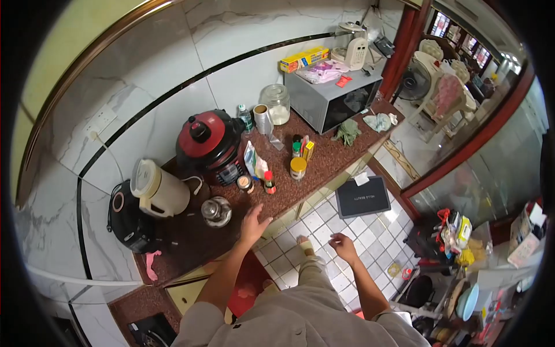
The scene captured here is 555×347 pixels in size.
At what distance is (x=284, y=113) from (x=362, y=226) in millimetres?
1150

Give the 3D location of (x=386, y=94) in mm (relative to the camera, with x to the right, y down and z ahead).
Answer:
(726, -552, 1003)

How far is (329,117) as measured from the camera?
88.5 centimetres

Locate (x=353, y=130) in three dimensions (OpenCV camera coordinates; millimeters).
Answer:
(381, -233, 887)

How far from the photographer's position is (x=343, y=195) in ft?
5.009

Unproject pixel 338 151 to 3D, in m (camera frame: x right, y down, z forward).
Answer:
(0.284, -0.115, 0.869)

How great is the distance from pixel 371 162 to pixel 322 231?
83.4cm

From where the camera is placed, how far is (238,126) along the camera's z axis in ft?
2.202

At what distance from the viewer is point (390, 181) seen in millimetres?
1547

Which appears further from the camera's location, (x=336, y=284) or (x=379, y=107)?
(x=336, y=284)

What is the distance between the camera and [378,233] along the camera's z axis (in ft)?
4.507

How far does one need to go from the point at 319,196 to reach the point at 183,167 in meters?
1.124

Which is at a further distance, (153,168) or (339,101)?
(339,101)

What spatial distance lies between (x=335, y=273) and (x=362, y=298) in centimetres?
99.3

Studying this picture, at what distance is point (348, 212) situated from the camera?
147.3cm

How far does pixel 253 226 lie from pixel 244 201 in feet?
0.839

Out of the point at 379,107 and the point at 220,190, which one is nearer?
the point at 220,190

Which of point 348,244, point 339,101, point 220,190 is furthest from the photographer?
point 339,101

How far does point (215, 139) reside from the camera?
0.593 metres

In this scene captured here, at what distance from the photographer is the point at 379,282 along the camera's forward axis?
1163 millimetres

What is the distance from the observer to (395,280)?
3.753 ft

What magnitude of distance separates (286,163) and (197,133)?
43.2cm

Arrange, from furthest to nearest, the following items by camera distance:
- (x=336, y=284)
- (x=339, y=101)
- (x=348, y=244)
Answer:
(x=336, y=284) → (x=339, y=101) → (x=348, y=244)
